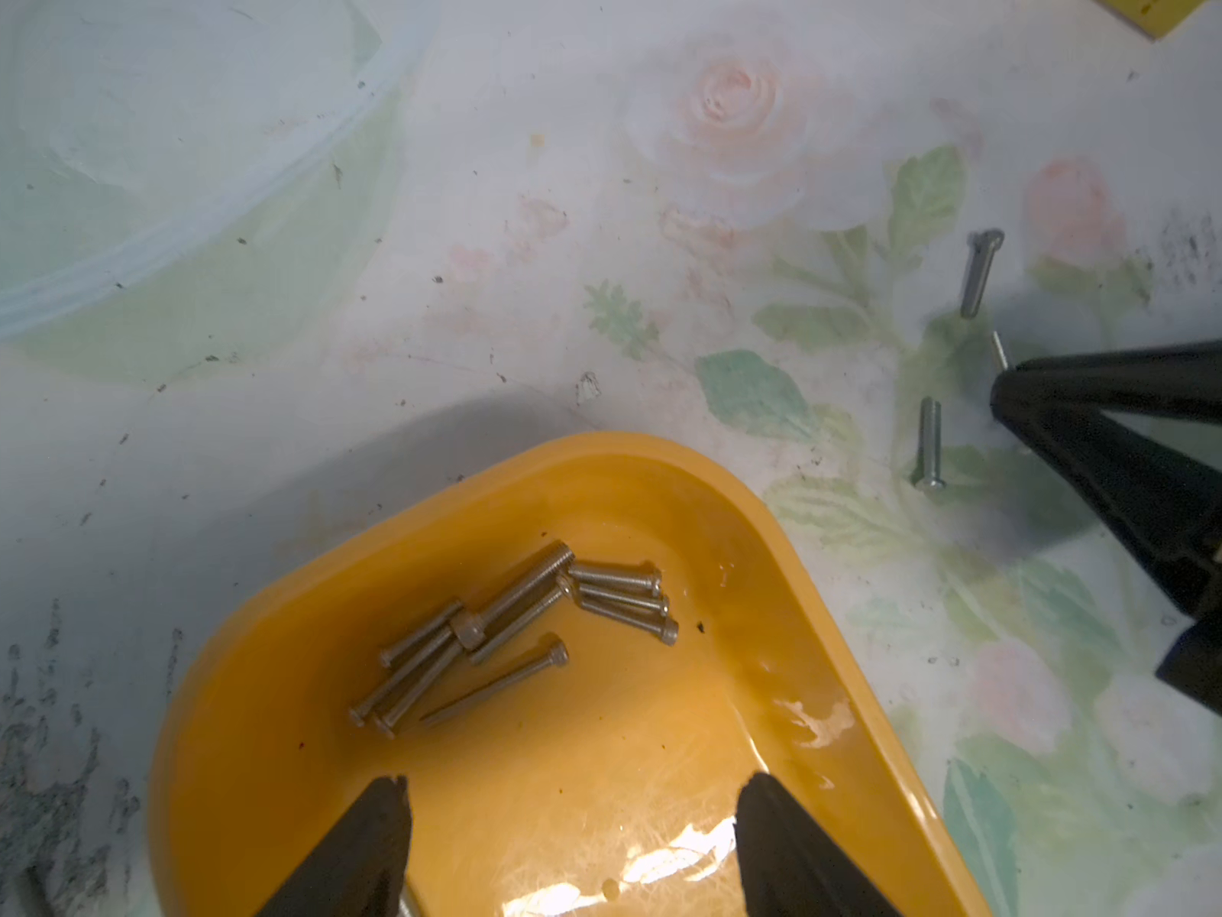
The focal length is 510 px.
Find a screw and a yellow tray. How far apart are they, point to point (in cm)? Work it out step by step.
Screw: at (554, 657), depth ≈ 18.1 cm
Yellow tray: at (574, 788), depth ≈ 17.7 cm
Gap across the image ≈ 4.1 cm
Depth gap = 18.1 - 17.7 = 0.4 cm
Total distance = √(gap across the image² + depth gap²) = √(4.1² + 0.4²) = 4.1 cm
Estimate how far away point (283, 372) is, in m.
0.200
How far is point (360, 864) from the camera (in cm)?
7.2
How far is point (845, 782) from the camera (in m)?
0.146
